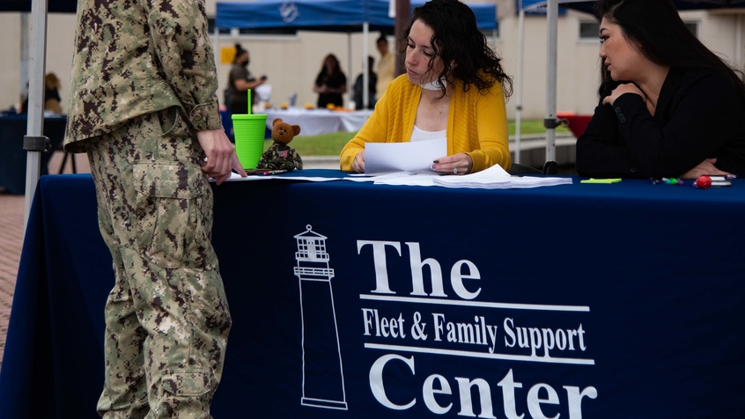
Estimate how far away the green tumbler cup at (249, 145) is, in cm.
346.5
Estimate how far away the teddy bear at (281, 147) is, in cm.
350.4
